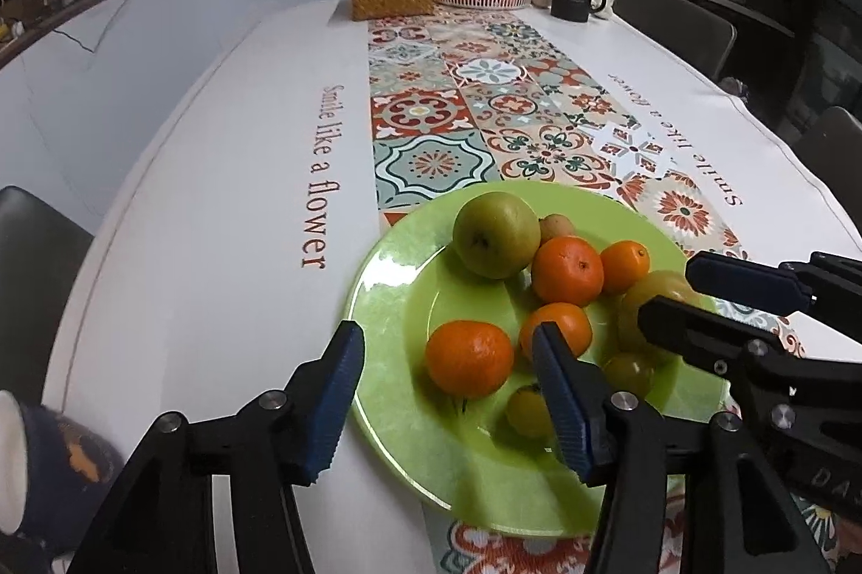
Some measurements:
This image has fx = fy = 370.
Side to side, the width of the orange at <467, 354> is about 3.9 centimeters.
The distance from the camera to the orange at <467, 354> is 15.3 centimeters.
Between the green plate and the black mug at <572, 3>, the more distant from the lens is the black mug.
